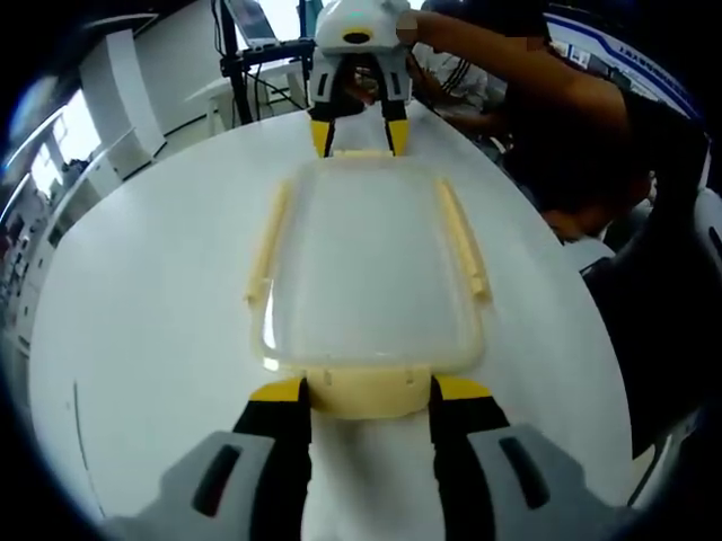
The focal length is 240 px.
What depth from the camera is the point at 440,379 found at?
0.10 meters

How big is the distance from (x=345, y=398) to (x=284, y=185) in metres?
0.19

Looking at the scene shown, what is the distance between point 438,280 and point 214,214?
8.57 inches

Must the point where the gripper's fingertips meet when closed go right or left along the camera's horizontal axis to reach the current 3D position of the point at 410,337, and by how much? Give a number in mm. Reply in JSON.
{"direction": "right", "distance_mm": 29}

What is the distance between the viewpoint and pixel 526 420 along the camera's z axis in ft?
0.33

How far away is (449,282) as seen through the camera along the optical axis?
15.6 cm

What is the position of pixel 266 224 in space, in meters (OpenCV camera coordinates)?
(-0.085, -0.039, 0.190)

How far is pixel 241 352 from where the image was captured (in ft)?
0.43

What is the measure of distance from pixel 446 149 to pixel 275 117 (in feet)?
1.00

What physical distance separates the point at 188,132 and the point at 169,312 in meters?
4.27

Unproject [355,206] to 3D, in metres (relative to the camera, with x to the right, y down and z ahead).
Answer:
(-0.008, -0.053, 0.197)

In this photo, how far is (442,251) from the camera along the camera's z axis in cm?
17.0

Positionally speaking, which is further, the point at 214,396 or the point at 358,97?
the point at 358,97

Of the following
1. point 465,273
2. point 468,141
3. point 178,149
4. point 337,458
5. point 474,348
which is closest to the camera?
point 337,458

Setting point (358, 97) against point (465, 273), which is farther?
point (358, 97)

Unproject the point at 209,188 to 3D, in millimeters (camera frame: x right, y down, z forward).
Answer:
(-190, -98, 231)

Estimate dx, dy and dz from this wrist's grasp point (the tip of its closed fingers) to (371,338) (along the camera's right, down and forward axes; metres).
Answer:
(0.006, -0.010, 0.012)

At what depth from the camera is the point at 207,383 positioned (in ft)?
0.38

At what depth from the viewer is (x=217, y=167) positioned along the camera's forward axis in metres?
0.26

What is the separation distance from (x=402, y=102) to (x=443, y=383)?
243 millimetres

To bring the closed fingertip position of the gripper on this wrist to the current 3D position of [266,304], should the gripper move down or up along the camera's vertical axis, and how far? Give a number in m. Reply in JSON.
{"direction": "up", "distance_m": 0.027}

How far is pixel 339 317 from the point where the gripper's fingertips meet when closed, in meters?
0.03

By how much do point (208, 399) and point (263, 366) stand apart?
0.05 m

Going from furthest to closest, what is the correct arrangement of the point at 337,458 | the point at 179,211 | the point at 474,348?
1. the point at 179,211
2. the point at 474,348
3. the point at 337,458

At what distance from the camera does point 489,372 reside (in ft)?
0.40

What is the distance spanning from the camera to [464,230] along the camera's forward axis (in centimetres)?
17.1

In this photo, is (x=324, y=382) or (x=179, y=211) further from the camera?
(x=179, y=211)
